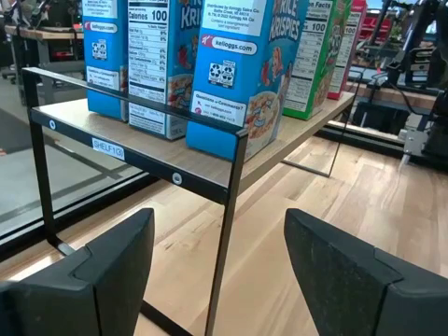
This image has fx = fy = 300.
### left/right + up/down from the gripper axis to the blue cereal box located at (251,27)
(A) 1.8 cm right, 7.1 cm down
(B) 1.8 cm right, 7.1 cm up
B

### How far to go forward till I'm level with the blue cereal box located at (251,27)?
(A) 14.4 cm
(B) 1.7 cm
(C) 3.5 cm
(D) 7.1 cm
D

